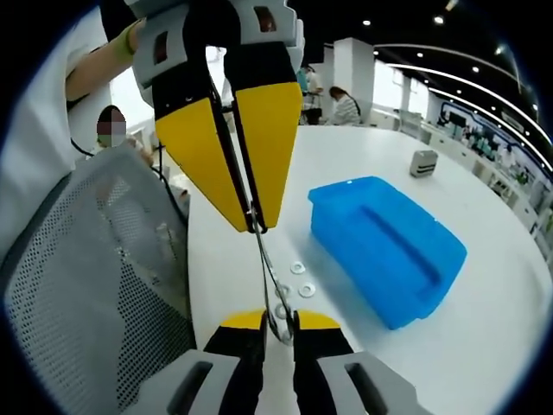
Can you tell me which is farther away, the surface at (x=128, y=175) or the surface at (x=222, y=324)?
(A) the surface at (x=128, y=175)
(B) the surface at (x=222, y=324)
A
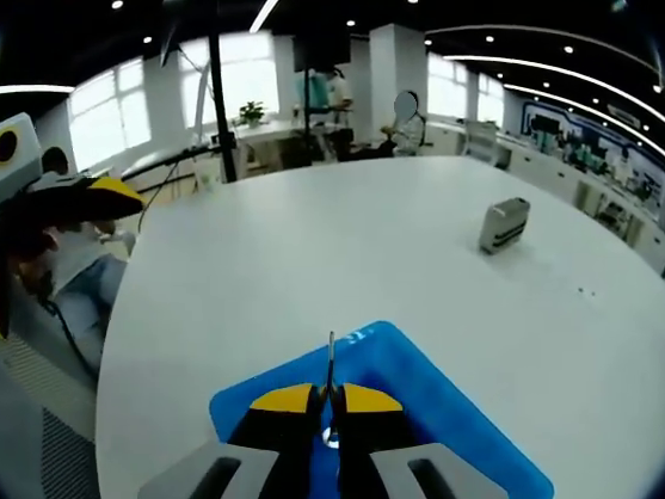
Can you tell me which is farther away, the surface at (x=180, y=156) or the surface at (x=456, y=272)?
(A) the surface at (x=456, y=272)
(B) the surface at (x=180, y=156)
B
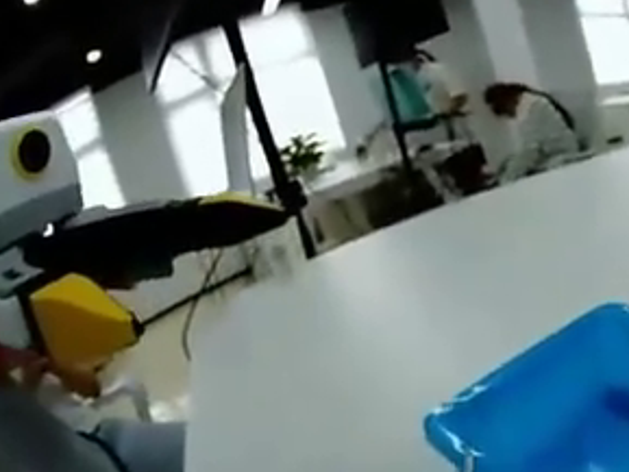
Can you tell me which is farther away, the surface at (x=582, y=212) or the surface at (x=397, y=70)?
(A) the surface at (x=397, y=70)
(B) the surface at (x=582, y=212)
A
